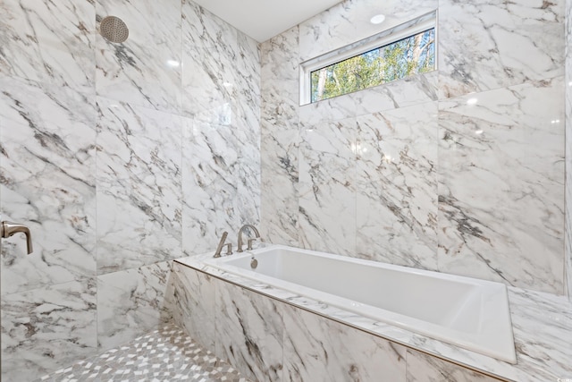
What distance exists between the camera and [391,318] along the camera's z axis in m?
1.22

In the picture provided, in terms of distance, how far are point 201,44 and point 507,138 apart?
7.68 ft

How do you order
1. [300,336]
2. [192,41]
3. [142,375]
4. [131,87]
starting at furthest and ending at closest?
[192,41] → [131,87] → [142,375] → [300,336]

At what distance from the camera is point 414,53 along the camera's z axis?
2059mm

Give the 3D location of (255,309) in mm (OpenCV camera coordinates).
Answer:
(-171, 654, 1572)

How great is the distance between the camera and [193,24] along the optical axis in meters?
2.35

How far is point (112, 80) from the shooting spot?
1894 millimetres

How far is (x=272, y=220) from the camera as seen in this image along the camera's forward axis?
9.23 feet

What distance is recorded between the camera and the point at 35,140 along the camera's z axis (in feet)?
5.28

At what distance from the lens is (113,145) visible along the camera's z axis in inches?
74.8

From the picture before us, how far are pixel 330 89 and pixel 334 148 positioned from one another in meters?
0.55

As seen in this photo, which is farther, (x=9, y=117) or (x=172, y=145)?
(x=172, y=145)

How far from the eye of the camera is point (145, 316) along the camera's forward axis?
2.05 meters

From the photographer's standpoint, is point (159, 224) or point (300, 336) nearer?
point (300, 336)

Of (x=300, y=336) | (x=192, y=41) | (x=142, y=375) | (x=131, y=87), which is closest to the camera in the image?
(x=300, y=336)

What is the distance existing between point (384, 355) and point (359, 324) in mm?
143

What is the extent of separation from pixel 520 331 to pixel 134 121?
2.45 metres

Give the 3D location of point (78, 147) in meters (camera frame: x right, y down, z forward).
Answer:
(-1.28, -0.27, 1.75)

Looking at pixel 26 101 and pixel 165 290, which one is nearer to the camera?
pixel 26 101

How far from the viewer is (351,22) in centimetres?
225

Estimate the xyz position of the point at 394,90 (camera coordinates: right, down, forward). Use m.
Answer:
(0.78, -0.72, 2.04)

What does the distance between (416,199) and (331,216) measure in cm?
69

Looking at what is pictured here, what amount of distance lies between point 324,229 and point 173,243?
1.22 metres
